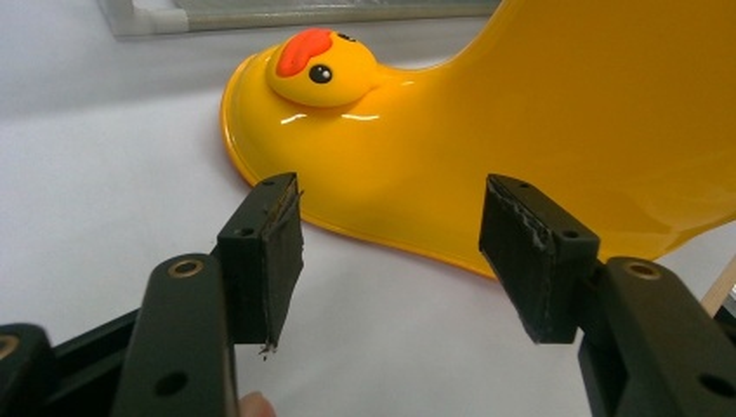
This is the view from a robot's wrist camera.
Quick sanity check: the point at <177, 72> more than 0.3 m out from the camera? no
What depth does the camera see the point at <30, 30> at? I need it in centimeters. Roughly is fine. 17 cm
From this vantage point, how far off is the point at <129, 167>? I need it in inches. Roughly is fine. 6 in
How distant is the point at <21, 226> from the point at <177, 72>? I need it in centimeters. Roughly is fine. 10 cm
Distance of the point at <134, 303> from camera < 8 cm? no
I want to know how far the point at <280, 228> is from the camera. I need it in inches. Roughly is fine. 3 in
